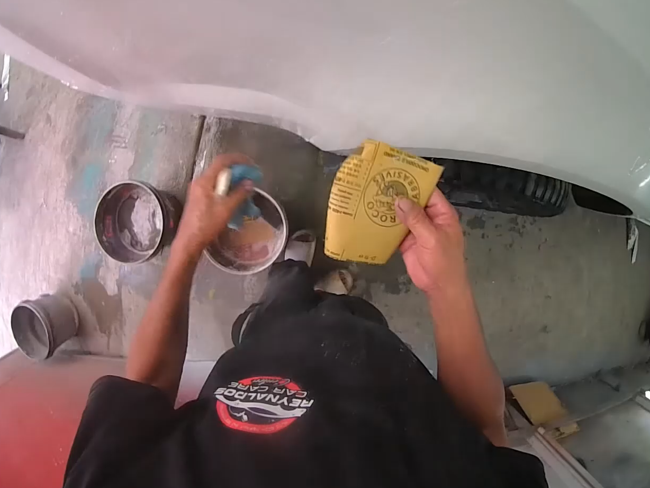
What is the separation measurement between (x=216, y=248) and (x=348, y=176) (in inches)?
40.57

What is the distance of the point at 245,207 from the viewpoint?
0.46 m

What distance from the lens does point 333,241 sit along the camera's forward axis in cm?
35.8

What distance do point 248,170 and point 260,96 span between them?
0.608 feet

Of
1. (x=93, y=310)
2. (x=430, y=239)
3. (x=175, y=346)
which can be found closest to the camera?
(x=430, y=239)

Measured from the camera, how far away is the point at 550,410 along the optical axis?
60.67 inches

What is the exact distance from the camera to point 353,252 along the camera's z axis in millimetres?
367

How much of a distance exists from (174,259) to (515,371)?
6.647 feet

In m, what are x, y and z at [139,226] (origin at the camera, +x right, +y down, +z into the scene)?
(-0.780, -0.072, 1.221)

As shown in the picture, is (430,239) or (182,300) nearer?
(430,239)

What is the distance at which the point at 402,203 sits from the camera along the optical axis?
0.34m

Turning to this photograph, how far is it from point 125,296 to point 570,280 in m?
2.62

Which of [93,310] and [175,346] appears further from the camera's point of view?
[93,310]

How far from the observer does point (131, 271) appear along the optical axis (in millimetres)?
1396

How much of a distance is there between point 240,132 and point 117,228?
68.5 centimetres

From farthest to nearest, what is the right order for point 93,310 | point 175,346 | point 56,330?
point 93,310, point 56,330, point 175,346

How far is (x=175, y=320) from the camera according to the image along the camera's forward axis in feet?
1.31

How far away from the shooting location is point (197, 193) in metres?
0.41

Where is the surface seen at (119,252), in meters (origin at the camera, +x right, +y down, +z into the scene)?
(-0.814, 0.036, 1.110)

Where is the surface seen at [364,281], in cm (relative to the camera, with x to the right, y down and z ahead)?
(18.5, 17.4, 150.7)

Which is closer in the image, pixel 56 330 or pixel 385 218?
pixel 385 218

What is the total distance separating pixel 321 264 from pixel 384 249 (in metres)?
1.14

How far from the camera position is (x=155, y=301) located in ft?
1.27
